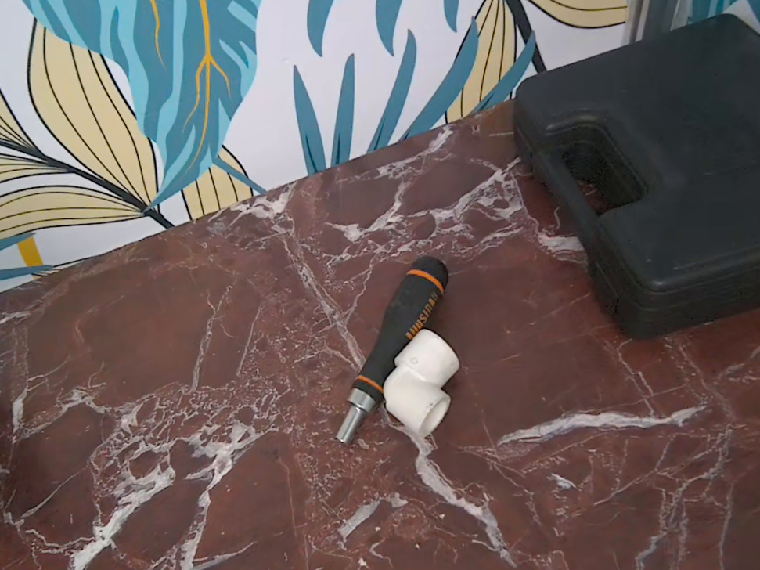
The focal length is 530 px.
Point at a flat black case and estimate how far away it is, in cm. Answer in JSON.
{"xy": [726, 175], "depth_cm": 35.1}
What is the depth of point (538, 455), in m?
0.35
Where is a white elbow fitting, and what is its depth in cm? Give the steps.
Pixel: (421, 383)
Edges: (402, 423), (444, 339)
Span in the image = √((444 − 402)² + (423 − 339)²) = 94 px
Real span ≈ 6.2 cm
Depth = focal length × real span / span in the image = 530 × 6.2 / 94 = 35.0 cm
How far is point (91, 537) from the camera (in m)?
0.40
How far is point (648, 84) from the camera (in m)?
0.41
